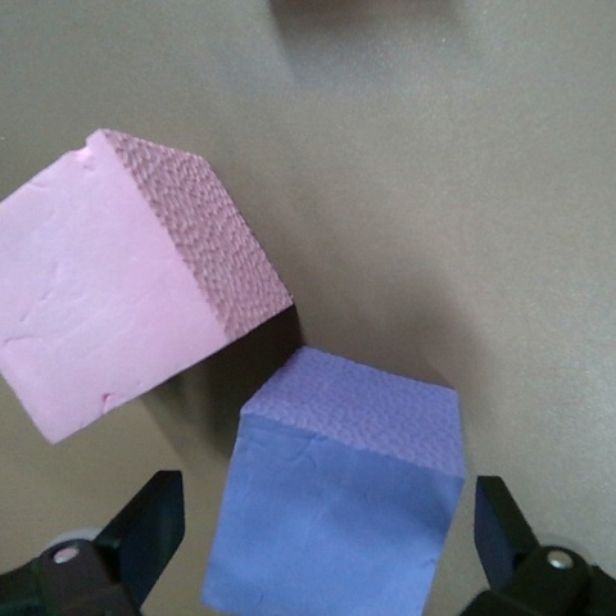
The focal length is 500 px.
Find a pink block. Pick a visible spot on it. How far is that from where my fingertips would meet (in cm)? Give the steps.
Where the fingertips would meet: pixel (330, 501), depth ≈ 16.4 cm
Pink block: pixel (119, 268), depth ≈ 12.2 cm
Forward = object depth − fingertip depth = 12.2 − 16.4 = -4.2 cm
Right of the fingertips ≈ -4.9 cm
Down from the fingertips ≈ -7.3 cm
Straight-line distance = √(forward² + right² + down²) = √((-4.2)² + (-4.9)² + (-7.3)²) = 9.7 cm
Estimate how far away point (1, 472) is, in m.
0.211
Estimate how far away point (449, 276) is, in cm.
17.1
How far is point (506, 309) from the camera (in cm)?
17.0
